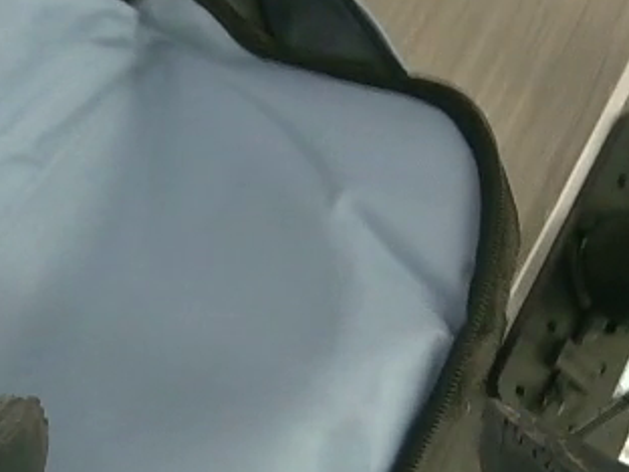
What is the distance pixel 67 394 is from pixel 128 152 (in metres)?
0.092

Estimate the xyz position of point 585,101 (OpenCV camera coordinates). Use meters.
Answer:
(0.155, -0.076, 0.469)

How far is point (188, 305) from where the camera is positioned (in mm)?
260

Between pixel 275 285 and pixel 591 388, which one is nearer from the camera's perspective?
pixel 275 285

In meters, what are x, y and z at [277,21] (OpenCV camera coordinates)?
(-0.015, -0.082, 0.315)

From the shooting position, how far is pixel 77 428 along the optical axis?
24.6cm

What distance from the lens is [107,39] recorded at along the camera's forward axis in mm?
297

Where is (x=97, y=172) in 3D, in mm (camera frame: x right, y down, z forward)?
(-78, -23, 286)

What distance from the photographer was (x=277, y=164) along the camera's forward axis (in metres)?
0.269

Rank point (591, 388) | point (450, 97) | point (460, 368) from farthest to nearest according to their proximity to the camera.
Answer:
point (591, 388) > point (450, 97) > point (460, 368)

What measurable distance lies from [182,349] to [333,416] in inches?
2.21

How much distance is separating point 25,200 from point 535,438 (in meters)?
0.210

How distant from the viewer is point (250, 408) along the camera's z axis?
23.8cm

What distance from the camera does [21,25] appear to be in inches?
10.71

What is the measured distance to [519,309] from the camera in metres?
0.420

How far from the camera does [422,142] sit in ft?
0.846

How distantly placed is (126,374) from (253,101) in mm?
105

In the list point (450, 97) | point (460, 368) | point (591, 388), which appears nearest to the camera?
point (460, 368)

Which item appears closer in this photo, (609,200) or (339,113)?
(339,113)

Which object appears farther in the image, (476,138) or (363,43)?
(363,43)

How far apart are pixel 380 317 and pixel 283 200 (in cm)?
5.3

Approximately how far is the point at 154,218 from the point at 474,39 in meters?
0.238

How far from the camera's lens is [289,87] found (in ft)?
0.947
